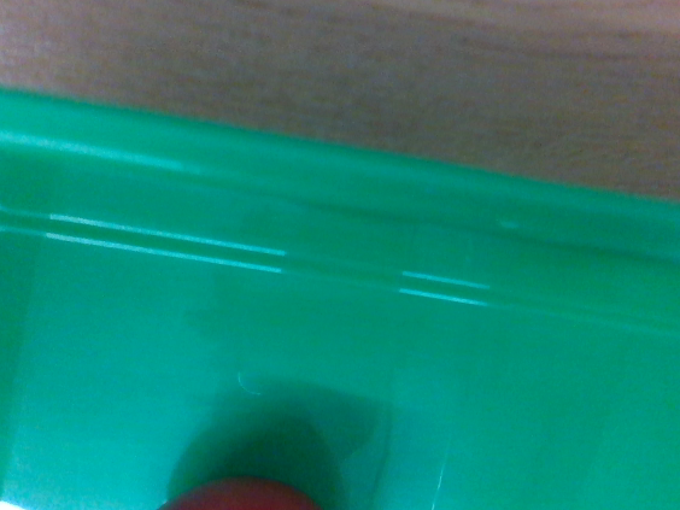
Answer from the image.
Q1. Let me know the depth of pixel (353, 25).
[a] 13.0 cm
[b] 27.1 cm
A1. b

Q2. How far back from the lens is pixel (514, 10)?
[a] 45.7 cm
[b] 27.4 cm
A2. b

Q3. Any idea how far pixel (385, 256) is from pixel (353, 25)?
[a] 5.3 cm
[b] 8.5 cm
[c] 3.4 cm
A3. b

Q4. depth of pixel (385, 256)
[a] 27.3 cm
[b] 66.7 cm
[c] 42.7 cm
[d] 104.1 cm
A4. a

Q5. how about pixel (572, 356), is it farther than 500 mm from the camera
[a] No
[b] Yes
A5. a

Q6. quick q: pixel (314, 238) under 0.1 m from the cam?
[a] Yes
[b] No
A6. b

